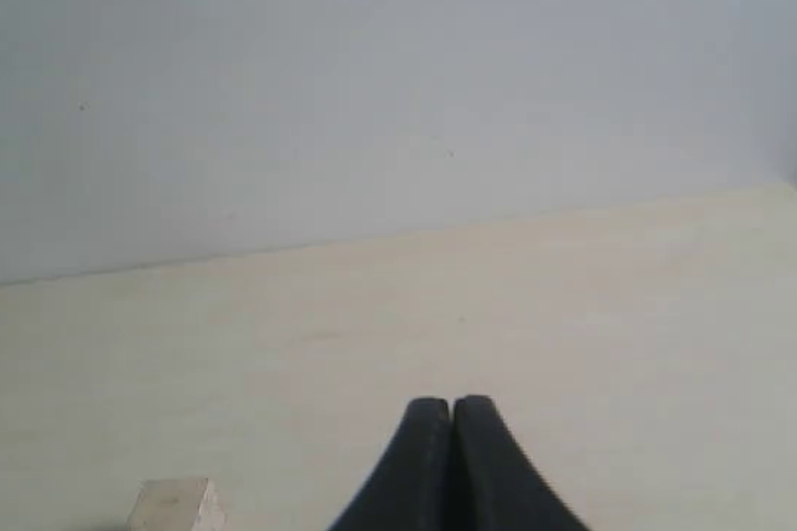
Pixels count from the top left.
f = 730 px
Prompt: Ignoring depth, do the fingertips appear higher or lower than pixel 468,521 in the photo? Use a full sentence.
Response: The fingertips are higher in the photo.

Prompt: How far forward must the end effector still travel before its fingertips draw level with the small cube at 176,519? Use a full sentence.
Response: Counting only the direction the gripper points, the small cube at 176,519 is ahead of the jaw tips by 22.5 cm.

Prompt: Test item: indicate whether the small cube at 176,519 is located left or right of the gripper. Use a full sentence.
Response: With respect to the fingers, the small cube at 176,519 is located on the left.

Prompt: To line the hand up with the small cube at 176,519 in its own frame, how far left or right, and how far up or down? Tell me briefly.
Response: Go 14.4 cm left and 20.5 cm down.

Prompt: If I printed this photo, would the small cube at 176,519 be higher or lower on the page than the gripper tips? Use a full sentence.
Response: In the photo, the small cube at 176,519 appears lower than the gripper tips.

